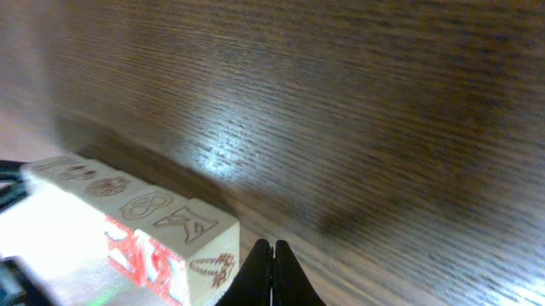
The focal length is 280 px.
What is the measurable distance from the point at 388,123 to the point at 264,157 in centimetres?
4.4

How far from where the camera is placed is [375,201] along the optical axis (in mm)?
82

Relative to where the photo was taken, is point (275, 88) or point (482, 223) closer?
point (482, 223)

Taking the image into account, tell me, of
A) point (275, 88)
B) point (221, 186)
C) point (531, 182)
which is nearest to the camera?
point (531, 182)

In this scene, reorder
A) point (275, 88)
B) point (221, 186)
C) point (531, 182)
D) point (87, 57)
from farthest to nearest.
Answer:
point (87, 57) > point (221, 186) > point (275, 88) > point (531, 182)

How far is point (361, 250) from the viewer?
9.0 cm

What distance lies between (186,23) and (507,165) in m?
0.108

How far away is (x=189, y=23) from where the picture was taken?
10.2 centimetres

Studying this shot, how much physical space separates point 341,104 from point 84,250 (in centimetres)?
27.2

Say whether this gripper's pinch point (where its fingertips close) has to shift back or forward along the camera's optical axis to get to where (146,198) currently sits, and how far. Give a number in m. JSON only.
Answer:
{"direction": "forward", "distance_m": 0.036}

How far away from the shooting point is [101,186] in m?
0.142

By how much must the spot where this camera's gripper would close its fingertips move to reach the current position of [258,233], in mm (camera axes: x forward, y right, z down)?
(19, -5, -1)

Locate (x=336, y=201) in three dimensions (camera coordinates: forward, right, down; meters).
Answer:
(0.090, 0.022, 0.016)

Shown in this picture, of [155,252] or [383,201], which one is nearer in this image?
[383,201]

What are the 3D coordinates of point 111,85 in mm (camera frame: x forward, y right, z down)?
(144, -83, -35)

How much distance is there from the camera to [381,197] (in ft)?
0.266

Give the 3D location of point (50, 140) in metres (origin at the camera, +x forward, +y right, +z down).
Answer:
(0.216, -0.173, -0.009)

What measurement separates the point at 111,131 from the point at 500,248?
0.177 m

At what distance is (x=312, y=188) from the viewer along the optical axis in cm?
9.3

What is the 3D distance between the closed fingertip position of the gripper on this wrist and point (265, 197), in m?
0.021

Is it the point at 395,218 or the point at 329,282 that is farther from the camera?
the point at 329,282

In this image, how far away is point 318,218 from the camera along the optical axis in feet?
0.314

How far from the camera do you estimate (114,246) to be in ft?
0.401

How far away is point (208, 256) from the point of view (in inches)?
4.02

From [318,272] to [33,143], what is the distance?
0.268 m

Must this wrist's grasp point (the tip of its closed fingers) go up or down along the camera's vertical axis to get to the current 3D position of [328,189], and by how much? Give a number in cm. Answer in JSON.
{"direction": "up", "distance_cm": 2.3}

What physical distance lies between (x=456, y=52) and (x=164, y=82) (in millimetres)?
105
